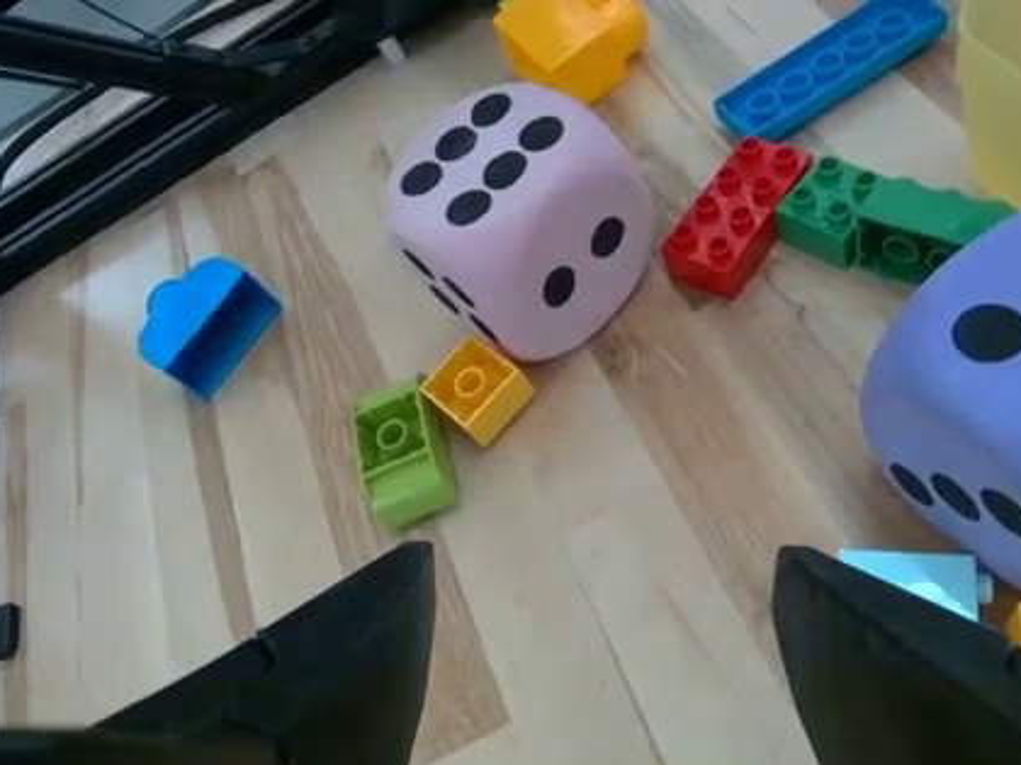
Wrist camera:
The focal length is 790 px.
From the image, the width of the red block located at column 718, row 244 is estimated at 34mm.
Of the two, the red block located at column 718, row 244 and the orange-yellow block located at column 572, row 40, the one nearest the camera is the red block.
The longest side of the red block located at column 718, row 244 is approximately 69mm.
